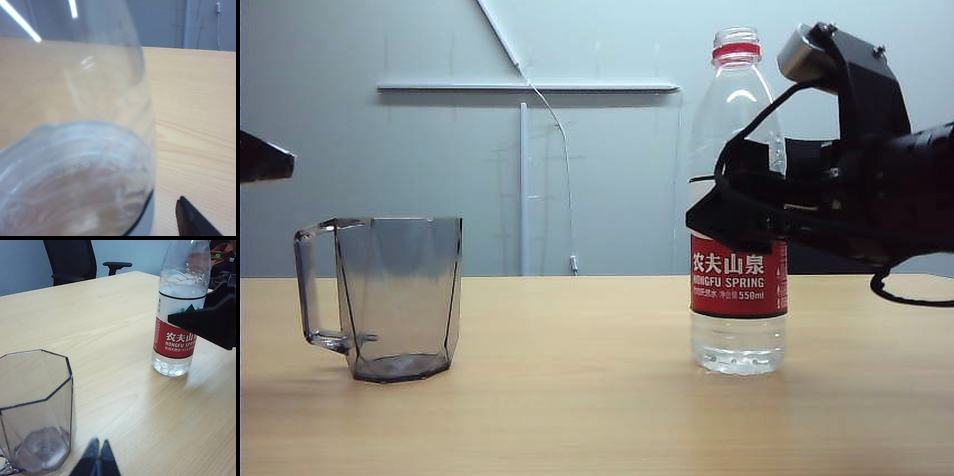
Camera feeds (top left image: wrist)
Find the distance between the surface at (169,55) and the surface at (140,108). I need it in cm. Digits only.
26.9
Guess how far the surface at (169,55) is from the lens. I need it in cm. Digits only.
56.2
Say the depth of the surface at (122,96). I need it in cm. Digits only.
38.5
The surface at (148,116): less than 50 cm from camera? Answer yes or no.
yes
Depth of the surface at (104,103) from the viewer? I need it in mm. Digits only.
359
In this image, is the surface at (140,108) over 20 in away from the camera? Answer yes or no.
no
